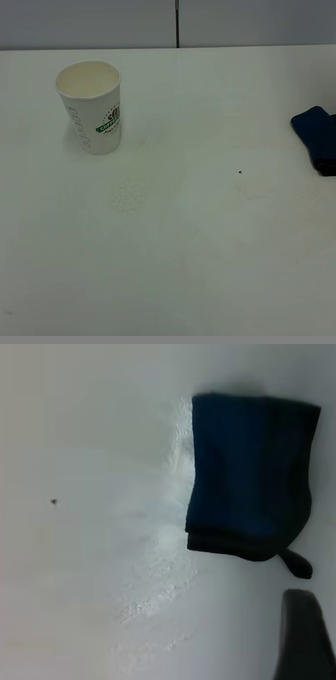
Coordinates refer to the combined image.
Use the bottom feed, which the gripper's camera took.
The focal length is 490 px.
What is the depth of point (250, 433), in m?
0.37
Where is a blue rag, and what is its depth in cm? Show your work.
Position in the image: (252, 476)
Edges: (248, 559), (257, 396)
Apparent span = √((257 − 248)² + (559 − 396)²) = 163 px
Actual span ≈ 12.9 cm
Distance from the camera = focal length × actual span ÷ apparent span = 490 × 12.9 ÷ 163 = 38.8 cm
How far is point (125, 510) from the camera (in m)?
0.39
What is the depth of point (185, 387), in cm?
36.3
